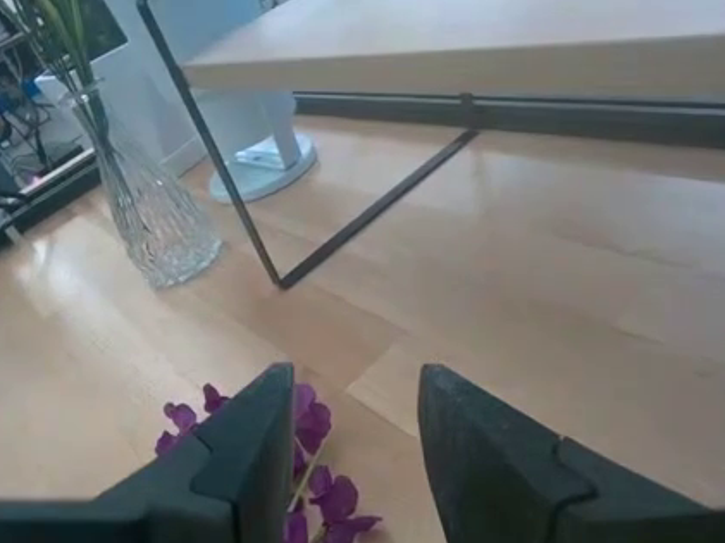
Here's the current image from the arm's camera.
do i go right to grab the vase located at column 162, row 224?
No

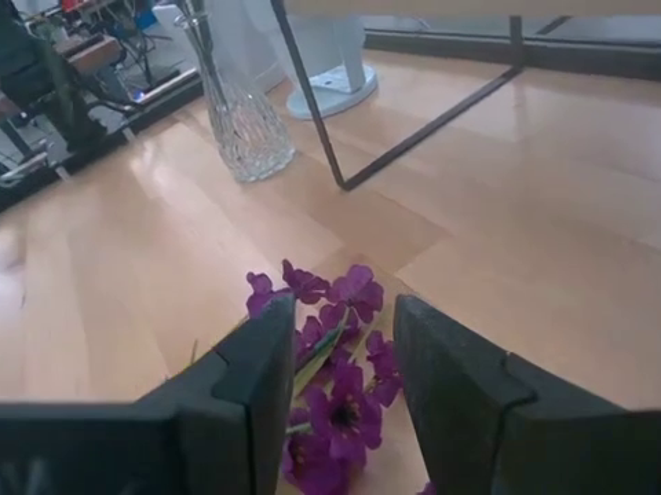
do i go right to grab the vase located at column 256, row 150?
No

